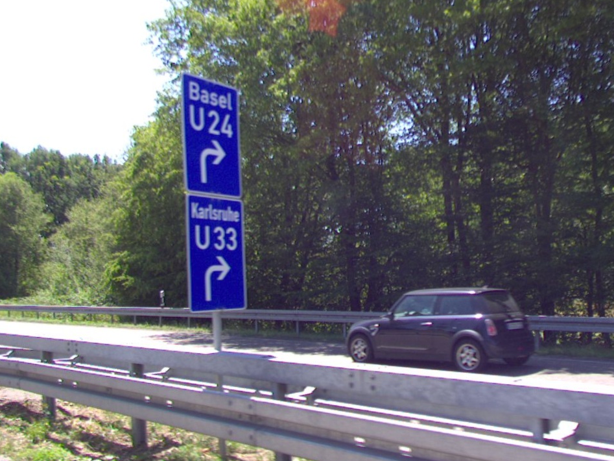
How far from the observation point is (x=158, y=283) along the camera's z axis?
95.1 feet

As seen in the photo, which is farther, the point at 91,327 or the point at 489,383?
the point at 91,327

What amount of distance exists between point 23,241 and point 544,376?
52388mm

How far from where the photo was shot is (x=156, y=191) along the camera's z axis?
103 ft

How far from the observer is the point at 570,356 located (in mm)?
8935

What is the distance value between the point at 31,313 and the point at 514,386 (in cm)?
3082

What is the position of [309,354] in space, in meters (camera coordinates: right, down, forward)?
(0.09, 2.80, 15.02)

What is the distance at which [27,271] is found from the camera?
5601 centimetres

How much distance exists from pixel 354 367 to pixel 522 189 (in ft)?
29.3

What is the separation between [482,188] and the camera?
24108 millimetres

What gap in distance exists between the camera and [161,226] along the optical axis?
102 ft

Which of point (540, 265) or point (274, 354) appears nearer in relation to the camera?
point (274, 354)

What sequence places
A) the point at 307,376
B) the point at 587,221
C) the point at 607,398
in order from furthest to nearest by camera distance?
the point at 587,221 → the point at 307,376 → the point at 607,398

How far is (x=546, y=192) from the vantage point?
19.2 m

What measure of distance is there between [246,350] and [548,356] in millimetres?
8895

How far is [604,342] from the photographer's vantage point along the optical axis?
28.4ft

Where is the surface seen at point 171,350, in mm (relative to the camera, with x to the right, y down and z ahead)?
(-3440, 3017, 17014)

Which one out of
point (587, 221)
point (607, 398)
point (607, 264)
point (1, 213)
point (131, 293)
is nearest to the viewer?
point (607, 398)

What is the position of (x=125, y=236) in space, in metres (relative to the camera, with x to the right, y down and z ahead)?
(-8.48, 0.32, 32.05)

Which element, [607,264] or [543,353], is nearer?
[543,353]

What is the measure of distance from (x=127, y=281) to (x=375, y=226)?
1309cm

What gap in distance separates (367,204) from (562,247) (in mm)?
7296

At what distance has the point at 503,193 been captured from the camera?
697 inches
